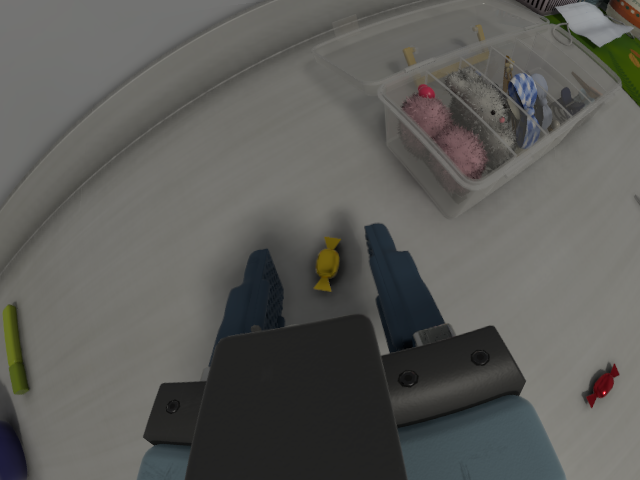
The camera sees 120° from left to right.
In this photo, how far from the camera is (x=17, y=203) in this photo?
23.2 centimetres

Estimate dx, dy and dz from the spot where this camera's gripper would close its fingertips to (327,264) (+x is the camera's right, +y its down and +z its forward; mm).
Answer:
(4, 6, 37)

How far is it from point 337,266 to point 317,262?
1.3 centimetres

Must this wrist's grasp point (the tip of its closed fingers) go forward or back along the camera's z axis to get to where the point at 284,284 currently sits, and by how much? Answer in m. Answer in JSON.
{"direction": "forward", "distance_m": 0.048}

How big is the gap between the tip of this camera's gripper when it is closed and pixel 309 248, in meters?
0.06

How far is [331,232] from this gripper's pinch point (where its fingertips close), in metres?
0.06

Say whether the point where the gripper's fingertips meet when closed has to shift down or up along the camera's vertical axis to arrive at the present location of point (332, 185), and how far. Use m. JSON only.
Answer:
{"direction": "up", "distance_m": 0.051}

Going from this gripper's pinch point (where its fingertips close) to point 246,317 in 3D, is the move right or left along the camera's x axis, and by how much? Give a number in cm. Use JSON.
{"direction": "left", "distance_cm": 2.8}

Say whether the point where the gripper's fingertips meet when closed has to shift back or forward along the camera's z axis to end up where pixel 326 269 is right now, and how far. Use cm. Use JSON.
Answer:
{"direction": "forward", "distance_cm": 3.6}

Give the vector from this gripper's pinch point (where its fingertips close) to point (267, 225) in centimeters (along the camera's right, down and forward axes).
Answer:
(-3.9, -2.1, 6.5)

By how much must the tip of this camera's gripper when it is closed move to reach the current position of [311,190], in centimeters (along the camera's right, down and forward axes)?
(-0.7, -4.7, 6.9)

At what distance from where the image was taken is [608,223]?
6.95 inches

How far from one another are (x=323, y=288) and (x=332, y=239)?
3.4 cm

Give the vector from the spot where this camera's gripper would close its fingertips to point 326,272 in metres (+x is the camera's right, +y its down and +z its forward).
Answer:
(0.003, 0.011, 0.036)

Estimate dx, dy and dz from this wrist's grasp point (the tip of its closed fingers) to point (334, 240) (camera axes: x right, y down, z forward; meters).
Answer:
(0.009, -0.010, 0.046)

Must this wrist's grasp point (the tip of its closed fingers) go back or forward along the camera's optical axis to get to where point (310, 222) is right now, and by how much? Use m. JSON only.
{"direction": "forward", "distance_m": 0.060}

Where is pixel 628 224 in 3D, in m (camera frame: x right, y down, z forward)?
(0.272, -0.014, 0.172)

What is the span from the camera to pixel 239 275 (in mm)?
213

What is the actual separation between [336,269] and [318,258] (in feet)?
0.04

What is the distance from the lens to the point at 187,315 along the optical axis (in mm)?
209
